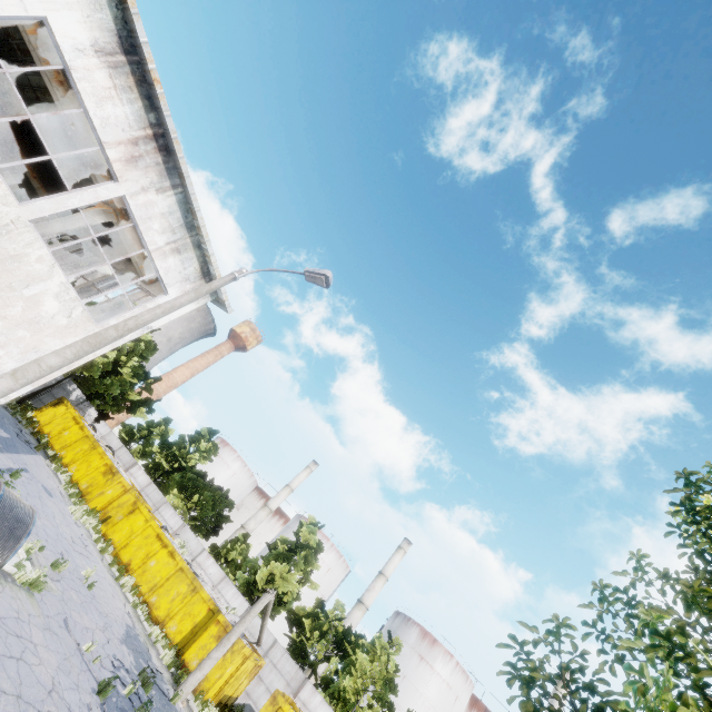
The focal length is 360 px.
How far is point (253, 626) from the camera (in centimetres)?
2391

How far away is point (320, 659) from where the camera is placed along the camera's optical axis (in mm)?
26719

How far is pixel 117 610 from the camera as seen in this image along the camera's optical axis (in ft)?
50.0

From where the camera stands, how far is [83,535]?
1869 cm

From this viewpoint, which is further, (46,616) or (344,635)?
(344,635)

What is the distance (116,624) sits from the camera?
1399 cm

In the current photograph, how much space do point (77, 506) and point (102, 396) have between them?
1846 cm

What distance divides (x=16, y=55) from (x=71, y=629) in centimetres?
2412

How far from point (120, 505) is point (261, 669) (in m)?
14.4

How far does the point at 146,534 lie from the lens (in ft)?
70.8

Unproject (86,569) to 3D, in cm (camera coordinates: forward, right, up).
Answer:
(1542, -1169, -923)

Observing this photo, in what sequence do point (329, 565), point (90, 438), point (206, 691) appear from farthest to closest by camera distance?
point (329, 565)
point (90, 438)
point (206, 691)

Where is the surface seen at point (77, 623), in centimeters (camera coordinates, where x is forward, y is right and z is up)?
(1121, -878, -843)

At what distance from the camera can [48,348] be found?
11.5 meters

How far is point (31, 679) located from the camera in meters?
7.63

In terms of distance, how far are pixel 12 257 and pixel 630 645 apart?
51.5 feet

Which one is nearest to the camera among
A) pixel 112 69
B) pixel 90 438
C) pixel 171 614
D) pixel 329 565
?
pixel 112 69

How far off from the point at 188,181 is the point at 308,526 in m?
27.3

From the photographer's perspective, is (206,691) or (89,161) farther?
(206,691)

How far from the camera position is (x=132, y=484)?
29.3 meters

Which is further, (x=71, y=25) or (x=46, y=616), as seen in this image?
(x=46, y=616)

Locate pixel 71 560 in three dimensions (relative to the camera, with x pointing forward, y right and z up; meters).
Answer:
(14.65, -11.70, -8.40)

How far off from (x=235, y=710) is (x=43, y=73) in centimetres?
3101
